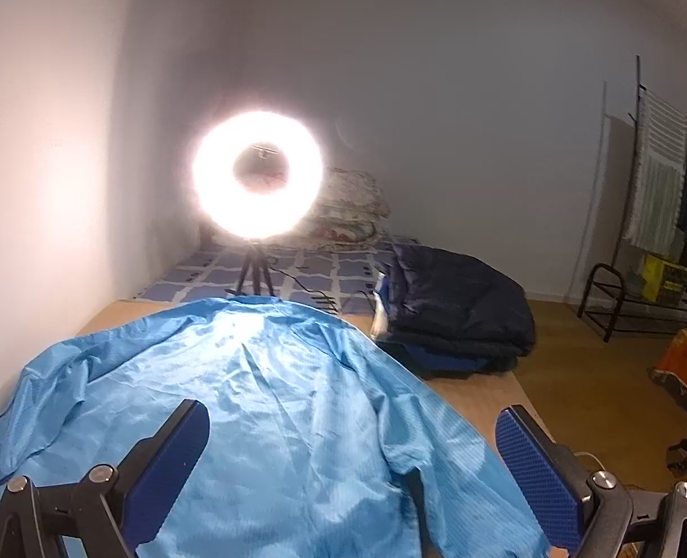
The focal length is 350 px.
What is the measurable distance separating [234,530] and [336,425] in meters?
0.219

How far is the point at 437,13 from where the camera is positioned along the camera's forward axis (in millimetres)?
1453

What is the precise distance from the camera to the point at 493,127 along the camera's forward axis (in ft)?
5.630

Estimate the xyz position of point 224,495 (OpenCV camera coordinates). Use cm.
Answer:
(-14.5, 25.8, 33.9)

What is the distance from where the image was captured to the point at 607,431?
971mm

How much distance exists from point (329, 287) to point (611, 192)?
2.107 metres

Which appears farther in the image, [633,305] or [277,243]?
[633,305]

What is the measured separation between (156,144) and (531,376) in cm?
171.7

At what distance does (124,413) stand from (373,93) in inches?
70.21

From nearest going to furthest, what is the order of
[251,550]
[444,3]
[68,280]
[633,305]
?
[251,550] < [68,280] < [444,3] < [633,305]

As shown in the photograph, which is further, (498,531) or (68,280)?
(68,280)

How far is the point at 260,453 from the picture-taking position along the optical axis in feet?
1.368

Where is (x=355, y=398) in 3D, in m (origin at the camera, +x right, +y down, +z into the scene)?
(0.019, 0.191, 0.532)

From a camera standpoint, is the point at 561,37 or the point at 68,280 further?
the point at 561,37

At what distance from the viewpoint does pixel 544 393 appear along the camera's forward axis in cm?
120.5

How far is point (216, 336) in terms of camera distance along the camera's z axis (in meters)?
0.715

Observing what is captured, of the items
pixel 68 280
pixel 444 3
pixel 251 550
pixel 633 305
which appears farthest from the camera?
pixel 633 305

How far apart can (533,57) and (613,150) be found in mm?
847

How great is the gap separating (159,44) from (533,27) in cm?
198.9

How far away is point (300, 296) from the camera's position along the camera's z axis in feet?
3.431

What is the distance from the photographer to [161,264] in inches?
43.90

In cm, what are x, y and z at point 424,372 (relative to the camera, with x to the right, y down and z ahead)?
(17.3, 19.9, 70.5)

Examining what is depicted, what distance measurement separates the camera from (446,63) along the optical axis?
1.579 m
